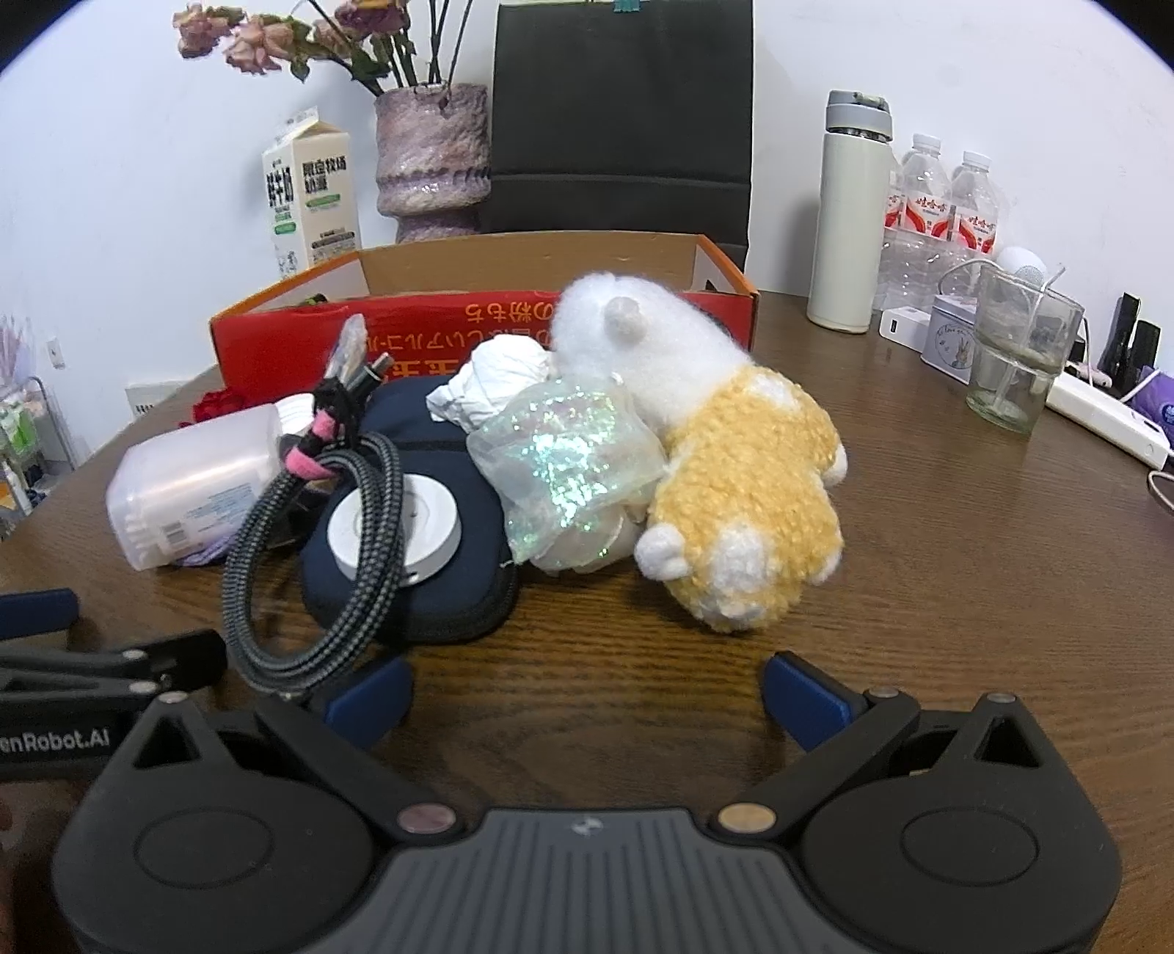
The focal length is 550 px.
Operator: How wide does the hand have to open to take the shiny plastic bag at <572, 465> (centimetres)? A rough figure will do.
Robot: 5 cm
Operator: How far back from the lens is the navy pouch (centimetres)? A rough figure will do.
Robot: 15 cm
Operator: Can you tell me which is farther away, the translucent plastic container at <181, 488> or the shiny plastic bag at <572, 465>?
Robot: The translucent plastic container
